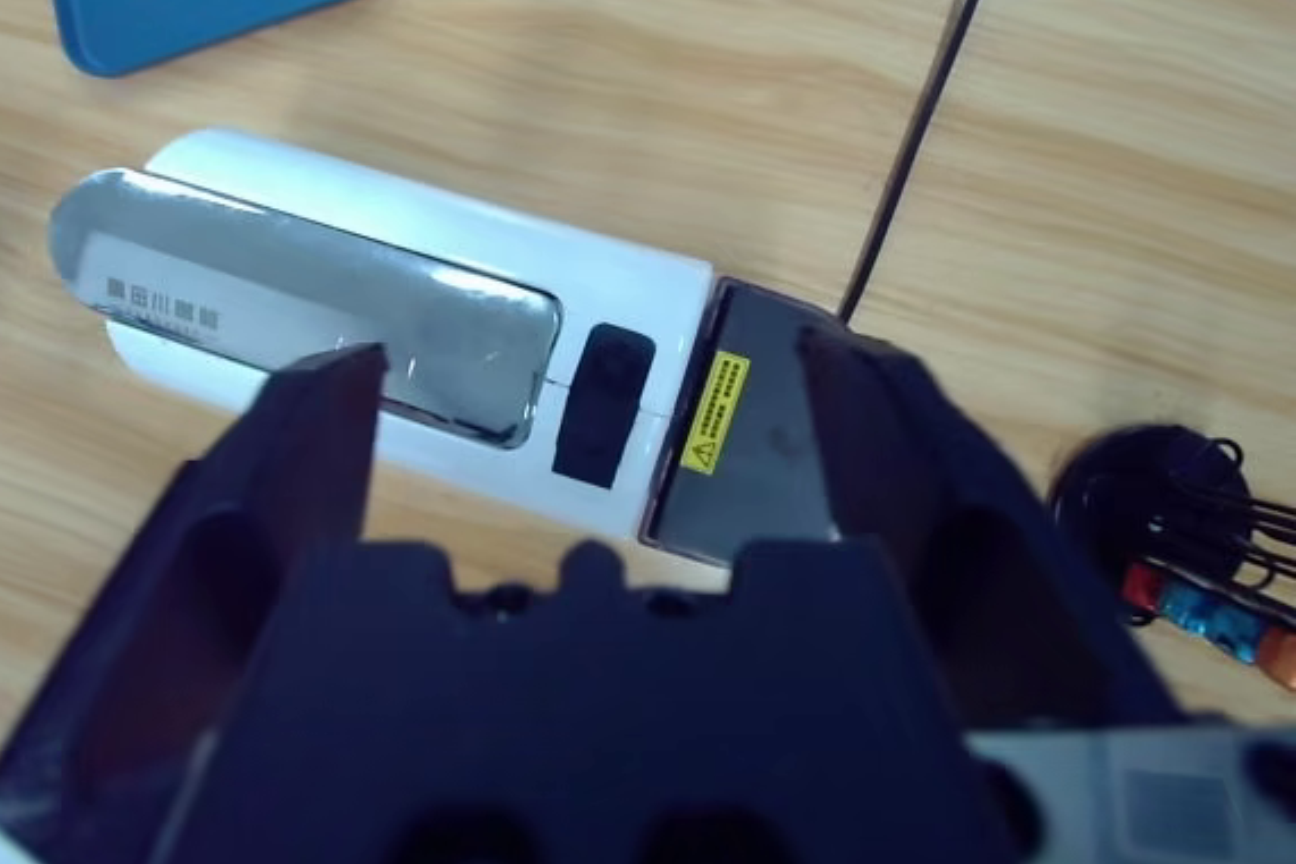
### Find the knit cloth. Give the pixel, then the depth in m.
I can't spot any knit cloth.

### At which pixel can you see a yellow warning sticker, and how far away, in m?
(711, 425), 0.249 m

